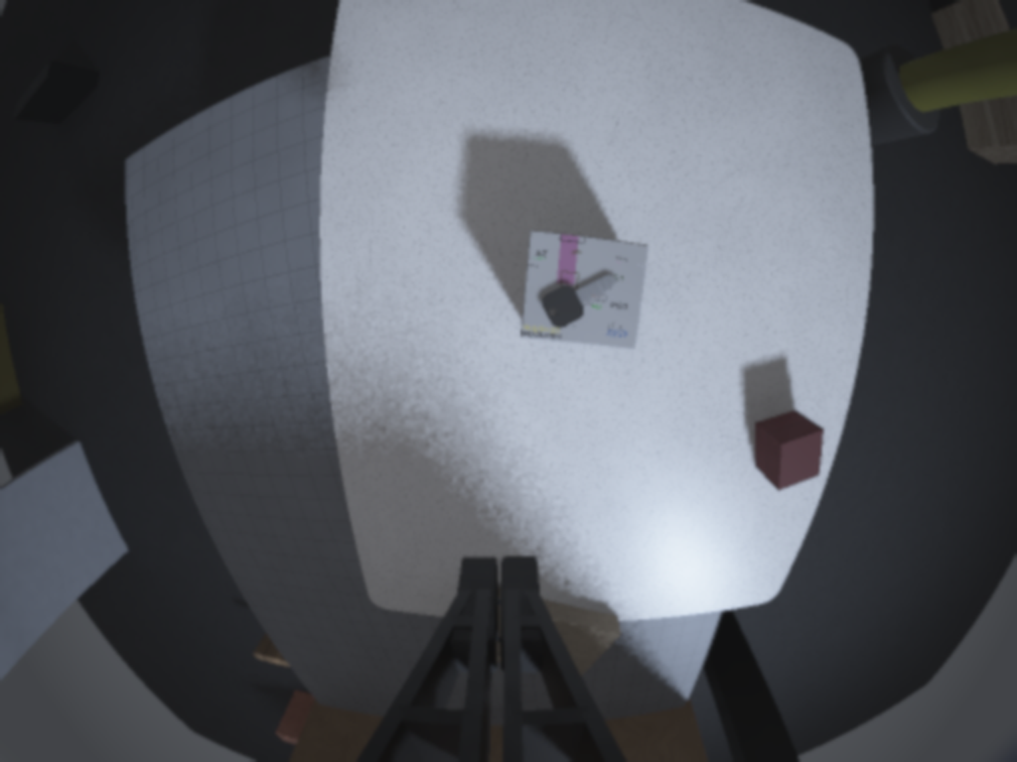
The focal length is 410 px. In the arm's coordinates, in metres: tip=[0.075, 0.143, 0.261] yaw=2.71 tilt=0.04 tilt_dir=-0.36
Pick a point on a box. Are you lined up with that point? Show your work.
Box: at (581, 270)
Where the gripper would land: (517, 381)
Offset right in the image ~ 0.035 m
Offset up in the image ~ 0.077 m
Image right, in the arm's axes = (cos(yaw), sin(yaw)) = (cos(2.71), sin(2.71)) = (-0.908, 0.418)
Image up, in the arm's axes = (-sin(yaw), cos(yaw)) = (-0.418, -0.908)
Move = offset right * image right + offset up * image up = 0.035 * (-0.908, 0.418) + 0.077 * (-0.418, -0.908) = (-0.064, -0.055) m
New position = tip + move = (0.075, 0.143) + (-0.064, -0.055) = (0.011, 0.088) m
Distance to move = sqrt((-0.064)**2 + (-0.055)**2) = 0.084 m
Lined up (within 0.02 m)? 0.084 >= 0.02, so no
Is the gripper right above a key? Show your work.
Key: at (573, 300)
Where the gripper would land: (517, 381)
Offset right in the image ~ 0.031 m
Offset up in the image ~ 0.062 m
Image right, in the arm's axes = (cos(yaw), sin(yaw)) = (cos(2.71), sin(2.71)) = (-0.908, 0.418)
Image up, in the arm's axes = (-sin(yaw), cos(yaw)) = (-0.418, -0.908)
Move = offset right * image right + offset up * image up = 0.031 * (-0.908, 0.418) + 0.062 * (-0.418, -0.908) = (-0.054, -0.043) m
New position = tip + move = (0.075, 0.143) + (-0.054, -0.043) = (0.021, 0.100) m
Distance to move = sqrt((-0.054)**2 + (-0.043)**2) = 0.069 m
Lined up (within 0.02 m)? 0.069 >= 0.02, so no
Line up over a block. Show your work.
Block: at (787, 449)
Where the gripper would land: (517, 381)
Offset right in the image ~ 0.196 m
Offset up in the image ~ -0.041 m
Image right, in the arm's axes = (cos(yaw), sin(yaw)) = (cos(2.71), sin(2.71)) = (-0.908, 0.418)
Image up, in the arm's axes = (-sin(yaw), cos(yaw)) = (-0.418, -0.908)
Move = offset right * image right + offset up * image up = 0.196 * (-0.908, 0.418) + (-0.041) * (-0.418, -0.908) = (-0.161, 0.119) m
New position = tip + move = (0.075, 0.143) + (-0.161, 0.119) = (-0.086, 0.262) m
Distance to move = sqrt((-0.161)**2 + 0.119**2) = 0.200 m
Already lined up (within 0.02 m)? 0.200 >= 0.02, so no
